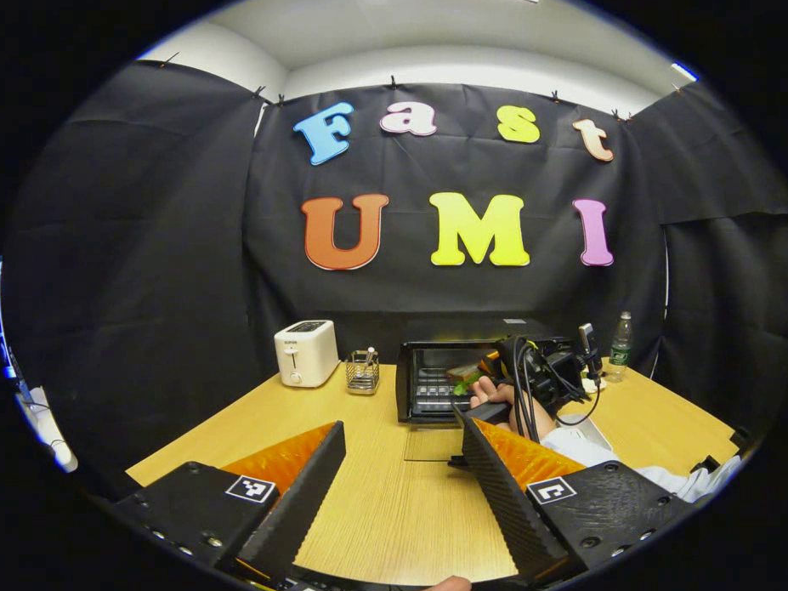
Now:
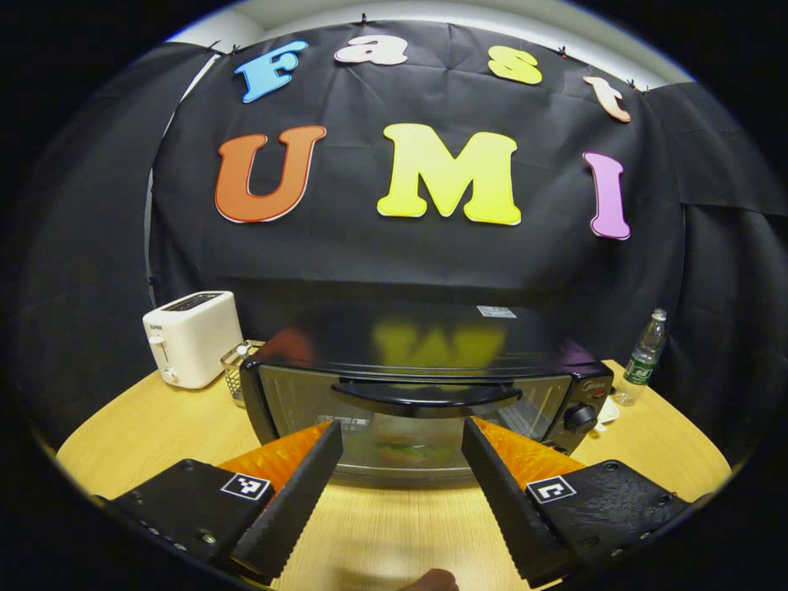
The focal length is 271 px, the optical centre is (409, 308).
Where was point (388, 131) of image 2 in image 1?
[432, 199]
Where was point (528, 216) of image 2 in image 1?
[534, 257]
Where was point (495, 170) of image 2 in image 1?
[509, 226]
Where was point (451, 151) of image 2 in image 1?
[478, 213]
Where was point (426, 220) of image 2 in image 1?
[464, 267]
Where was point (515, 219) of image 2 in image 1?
[525, 261]
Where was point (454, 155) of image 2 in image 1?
[480, 216]
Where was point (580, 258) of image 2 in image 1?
[574, 284]
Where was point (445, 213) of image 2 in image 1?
[477, 260]
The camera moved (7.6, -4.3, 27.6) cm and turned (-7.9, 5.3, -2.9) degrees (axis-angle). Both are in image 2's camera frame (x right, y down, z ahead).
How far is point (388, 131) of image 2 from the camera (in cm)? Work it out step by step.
In image 1: (432, 199)
Lens distortion: too large to triangulate
Estimated depth ≈ 52.5 cm
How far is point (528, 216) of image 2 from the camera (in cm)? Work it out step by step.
In image 1: (534, 257)
Lens distortion: too large to triangulate
Estimated depth ≈ 57.4 cm
